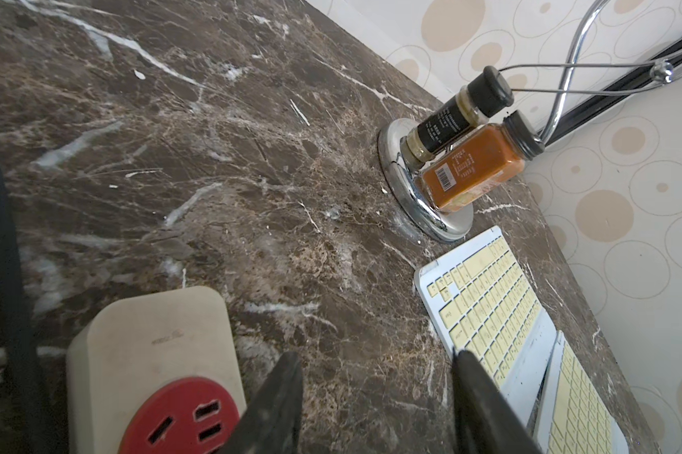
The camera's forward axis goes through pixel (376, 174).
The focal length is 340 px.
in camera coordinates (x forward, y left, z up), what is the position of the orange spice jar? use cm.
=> (29.8, -10.3, 1.7)
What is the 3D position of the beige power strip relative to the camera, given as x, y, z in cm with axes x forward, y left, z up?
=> (11.9, 7.6, -5.3)
